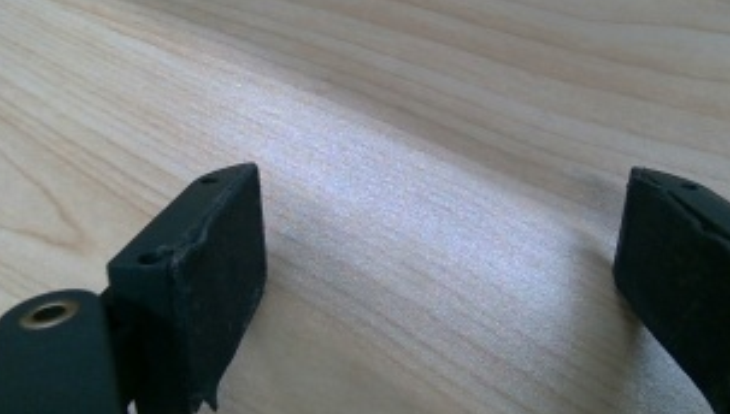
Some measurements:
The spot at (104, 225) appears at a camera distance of 11.3 centimeters.
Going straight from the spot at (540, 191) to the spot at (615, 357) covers 3.6 centimeters.
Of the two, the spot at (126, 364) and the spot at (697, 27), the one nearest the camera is the spot at (126, 364).
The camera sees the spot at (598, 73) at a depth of 12.4 centimeters.
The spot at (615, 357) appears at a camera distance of 9.6 centimeters.
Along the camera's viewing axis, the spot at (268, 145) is 12.0 centimeters out.
